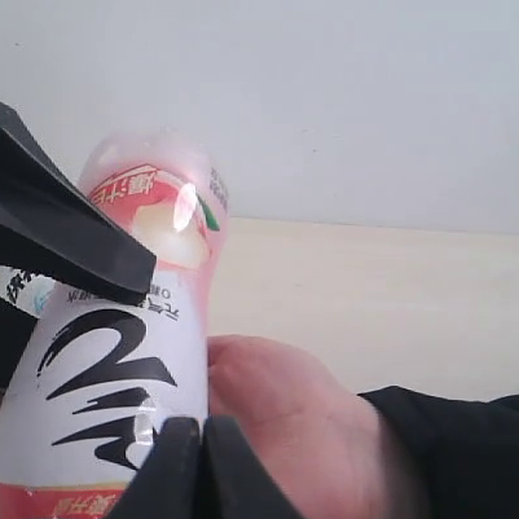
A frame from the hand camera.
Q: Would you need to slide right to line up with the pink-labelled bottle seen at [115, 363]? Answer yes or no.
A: No
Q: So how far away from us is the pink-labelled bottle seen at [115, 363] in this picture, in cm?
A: 16.2cm
